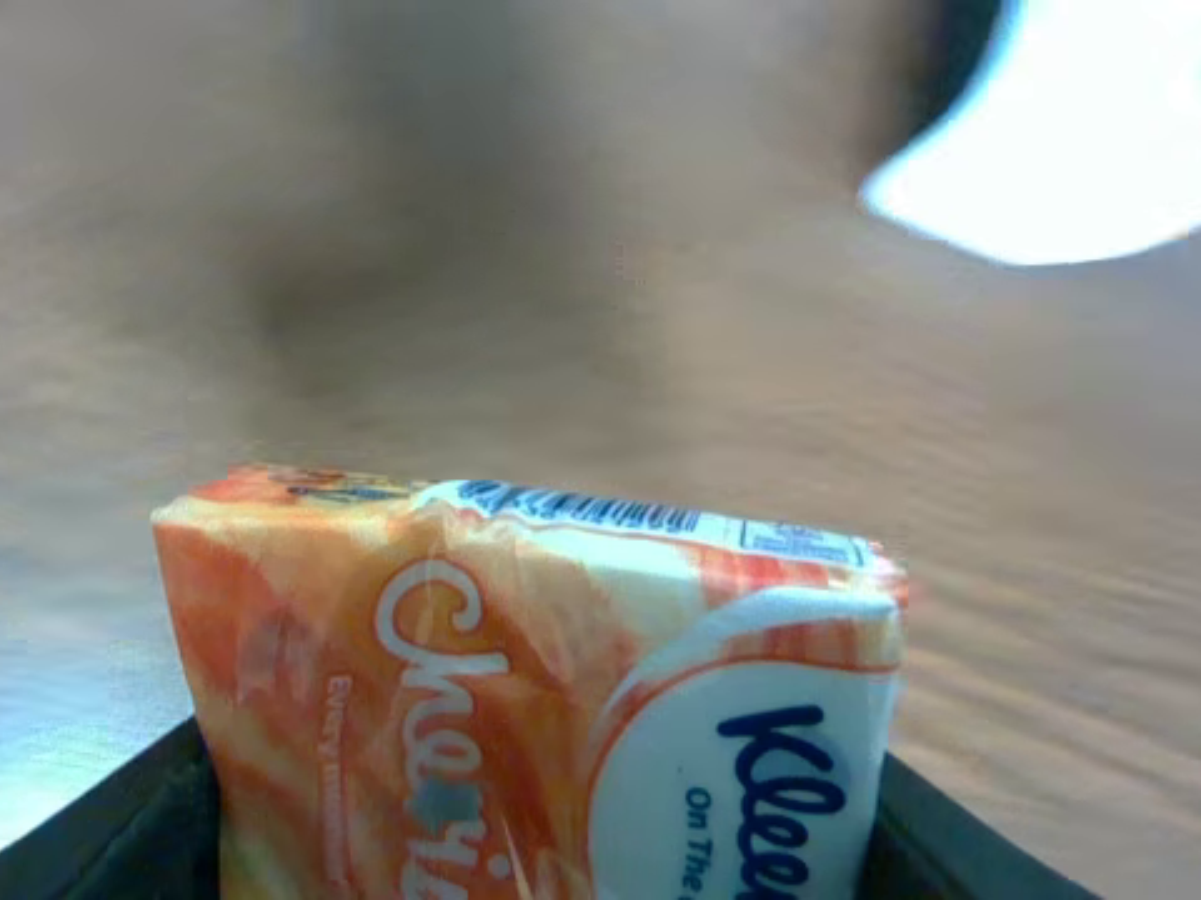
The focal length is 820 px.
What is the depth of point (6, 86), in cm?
21.7
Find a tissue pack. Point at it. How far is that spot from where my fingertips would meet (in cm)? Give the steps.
Where the fingertips would meet: at (507, 734), depth ≈ 9.5 cm
Tissue pack: at (534, 676), depth ≈ 7.1 cm
Forward = object depth − fingertip depth = 7.1 − 9.5 = -2.4 cm
Right of the fingertips ≈ 0.3 cm
Down from the fingertips ≈ -1.4 cm
Total distance = √(forward² + right² + down²) = √((-2.4)² + 0.3² + (-1.4)²) = 2.8 cm
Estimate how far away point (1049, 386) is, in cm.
36.4
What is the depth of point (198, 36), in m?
0.24
